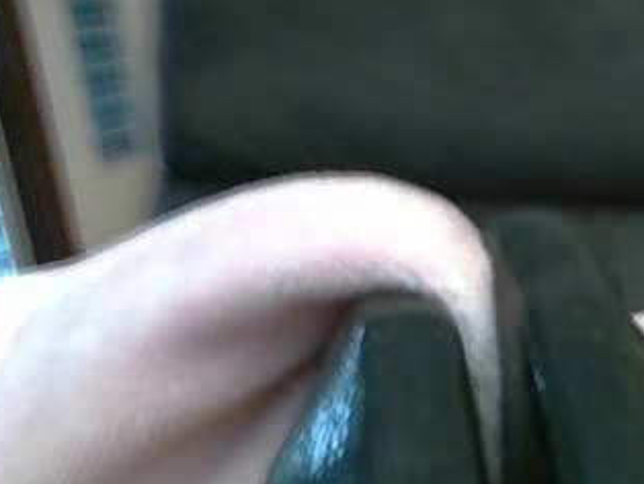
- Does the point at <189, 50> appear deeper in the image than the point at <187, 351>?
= Yes.
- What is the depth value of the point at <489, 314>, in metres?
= 0.076
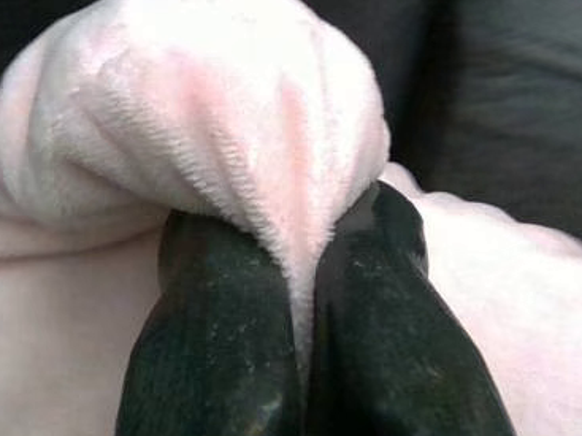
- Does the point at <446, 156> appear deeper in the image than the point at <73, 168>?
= Yes.
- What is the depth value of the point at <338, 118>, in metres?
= 0.075
